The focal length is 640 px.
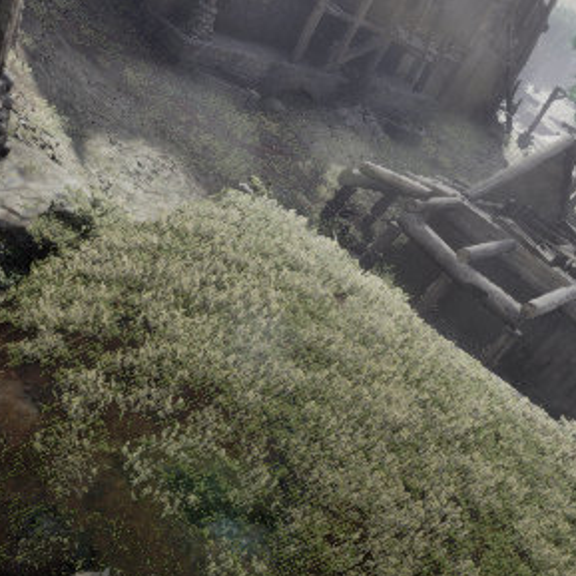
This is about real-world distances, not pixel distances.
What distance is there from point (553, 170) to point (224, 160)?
12.1 meters

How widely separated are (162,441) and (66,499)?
1.02m

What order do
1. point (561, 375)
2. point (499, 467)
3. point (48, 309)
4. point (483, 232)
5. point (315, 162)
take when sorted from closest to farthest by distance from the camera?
1. point (48, 309)
2. point (499, 467)
3. point (561, 375)
4. point (483, 232)
5. point (315, 162)

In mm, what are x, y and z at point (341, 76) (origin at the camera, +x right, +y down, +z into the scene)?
(2399, -9355, 27243)

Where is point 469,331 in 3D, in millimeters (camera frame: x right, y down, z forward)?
(5441, 1233, 18993)

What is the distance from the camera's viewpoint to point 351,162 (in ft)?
82.8

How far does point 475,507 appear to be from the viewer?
7.87 meters

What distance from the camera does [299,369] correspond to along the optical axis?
8.01m

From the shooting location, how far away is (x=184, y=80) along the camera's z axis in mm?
21852

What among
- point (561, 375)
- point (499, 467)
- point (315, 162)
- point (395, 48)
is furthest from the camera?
point (395, 48)

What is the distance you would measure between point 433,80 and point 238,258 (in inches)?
1311

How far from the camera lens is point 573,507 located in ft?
29.1

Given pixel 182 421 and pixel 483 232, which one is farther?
pixel 483 232

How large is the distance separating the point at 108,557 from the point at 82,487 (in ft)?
2.23

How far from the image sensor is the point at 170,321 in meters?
7.90

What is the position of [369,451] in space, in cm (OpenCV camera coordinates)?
(97, 187, 760)

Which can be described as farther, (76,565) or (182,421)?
(182,421)

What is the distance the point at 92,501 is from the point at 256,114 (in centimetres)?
1727

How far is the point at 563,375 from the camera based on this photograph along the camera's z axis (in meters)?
17.2

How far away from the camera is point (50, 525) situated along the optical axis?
20.1 ft

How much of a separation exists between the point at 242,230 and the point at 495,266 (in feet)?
35.4

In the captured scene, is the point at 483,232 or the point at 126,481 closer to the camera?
the point at 126,481

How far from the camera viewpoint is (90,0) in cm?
2173
